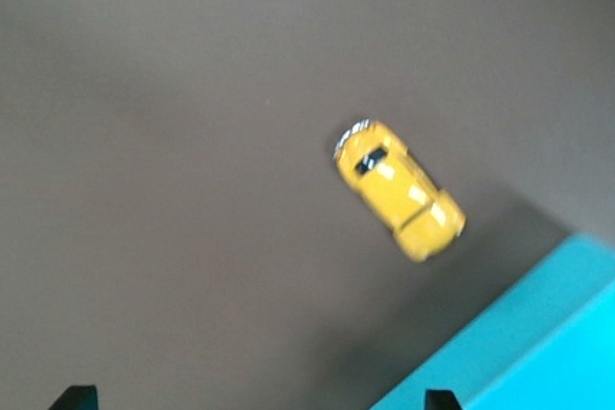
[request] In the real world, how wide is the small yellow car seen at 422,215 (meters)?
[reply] 0.045m
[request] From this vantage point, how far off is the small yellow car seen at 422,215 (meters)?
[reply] 0.395m
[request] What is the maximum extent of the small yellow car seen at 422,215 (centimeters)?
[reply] 11.1cm
